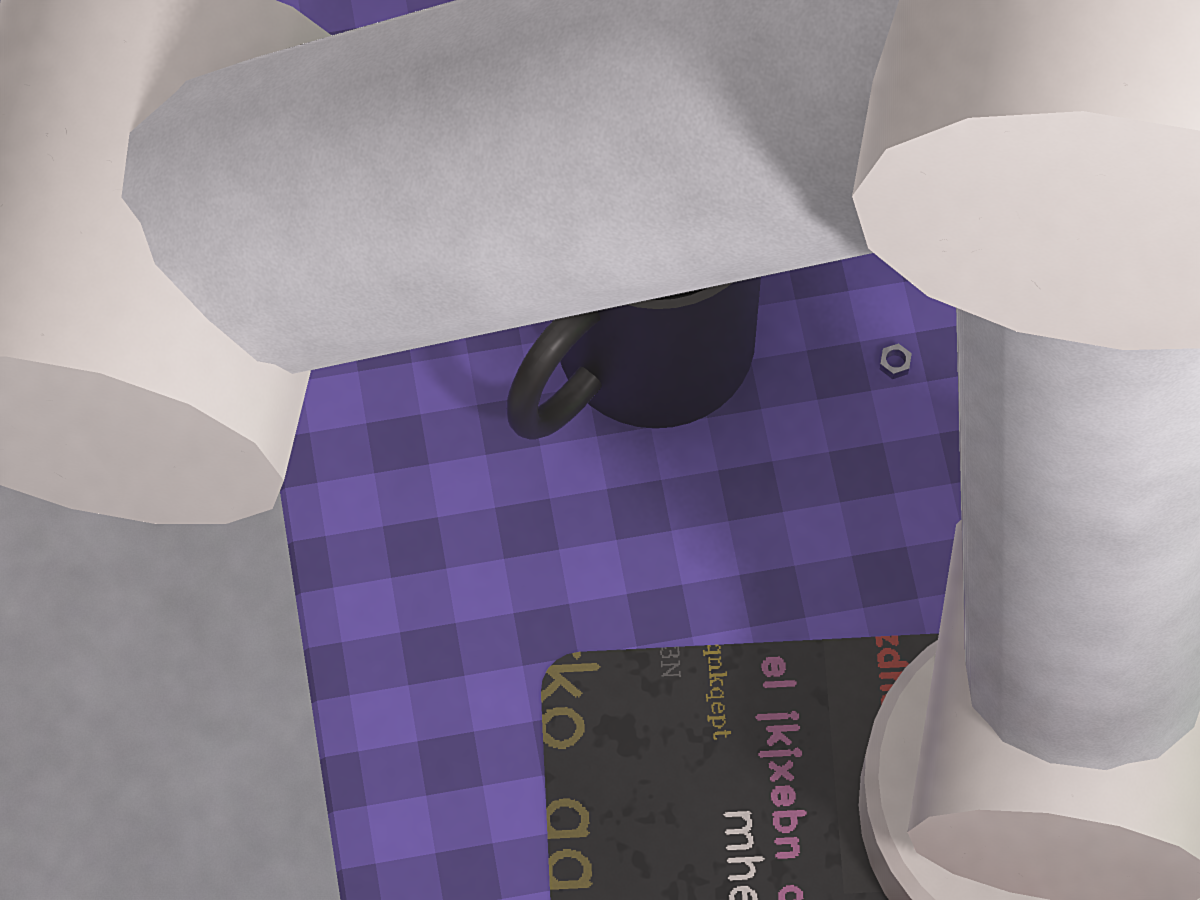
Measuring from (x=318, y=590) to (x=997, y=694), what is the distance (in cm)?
28.3

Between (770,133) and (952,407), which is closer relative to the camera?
(770,133)

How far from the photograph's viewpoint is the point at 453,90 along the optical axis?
1.986 ft

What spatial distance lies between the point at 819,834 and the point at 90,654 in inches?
34.51

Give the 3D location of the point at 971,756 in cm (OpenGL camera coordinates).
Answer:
(10.1, -8.3, -86.8)

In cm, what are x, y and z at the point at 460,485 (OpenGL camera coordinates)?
(-4.6, -1.2, -105.1)

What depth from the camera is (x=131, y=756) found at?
5.848 ft

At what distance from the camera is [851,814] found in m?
1.01

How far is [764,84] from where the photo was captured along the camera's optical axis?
56.5 cm

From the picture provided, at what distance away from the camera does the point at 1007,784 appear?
857 millimetres

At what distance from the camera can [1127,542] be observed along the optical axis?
27.66 inches

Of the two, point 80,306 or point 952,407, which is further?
point 952,407

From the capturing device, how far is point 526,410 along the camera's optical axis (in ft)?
3.26

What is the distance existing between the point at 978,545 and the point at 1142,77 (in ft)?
0.87

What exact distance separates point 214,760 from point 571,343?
2.785 feet

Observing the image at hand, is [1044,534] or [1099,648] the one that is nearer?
[1044,534]

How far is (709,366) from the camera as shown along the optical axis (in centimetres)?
102.2
